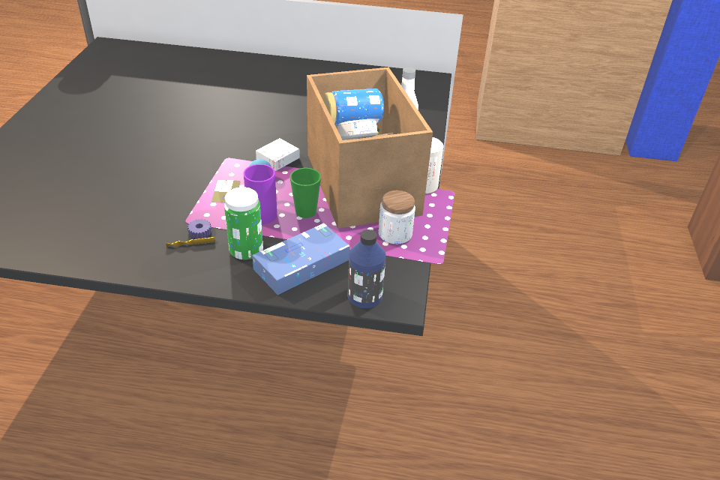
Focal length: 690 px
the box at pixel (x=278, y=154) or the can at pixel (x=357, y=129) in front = The can
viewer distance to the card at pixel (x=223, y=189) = 1.61 m
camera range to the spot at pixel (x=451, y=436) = 1.84 m
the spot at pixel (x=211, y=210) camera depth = 1.55 m
